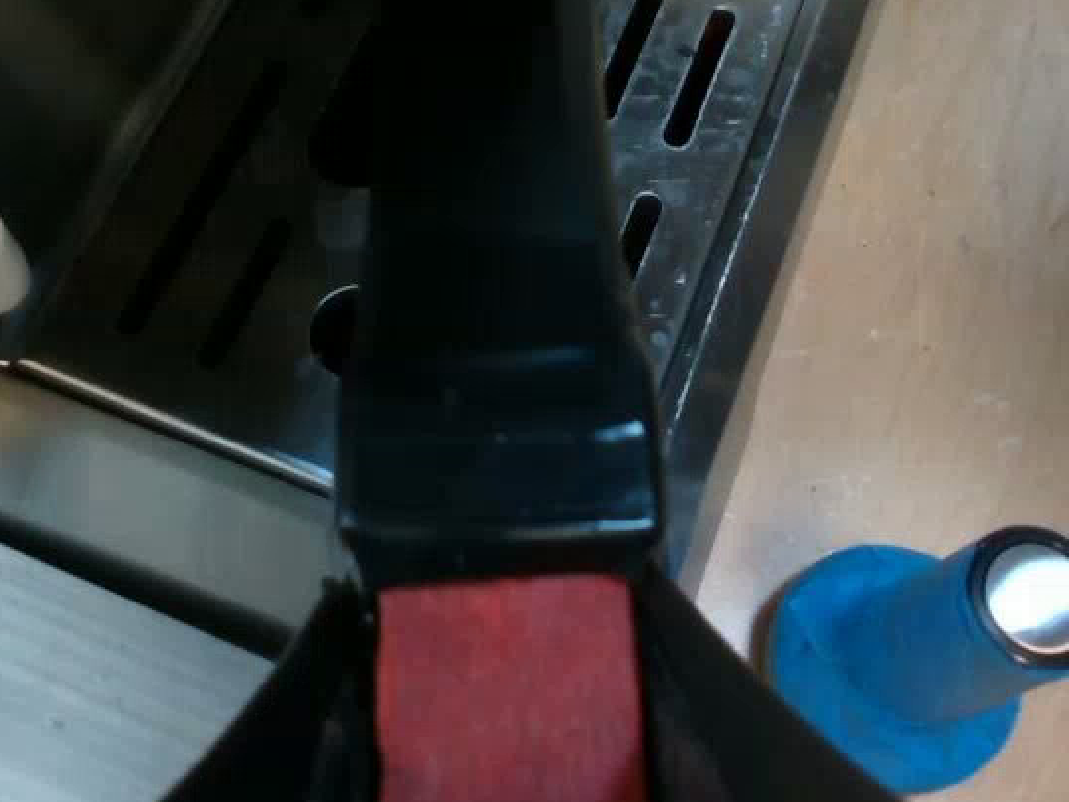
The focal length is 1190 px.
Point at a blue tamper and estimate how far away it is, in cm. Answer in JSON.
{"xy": [911, 658], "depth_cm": 21.4}
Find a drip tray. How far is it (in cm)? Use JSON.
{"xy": [736, 78], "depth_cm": 24.6}
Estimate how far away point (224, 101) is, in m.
0.237
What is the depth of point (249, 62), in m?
0.241
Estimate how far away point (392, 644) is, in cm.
8.8
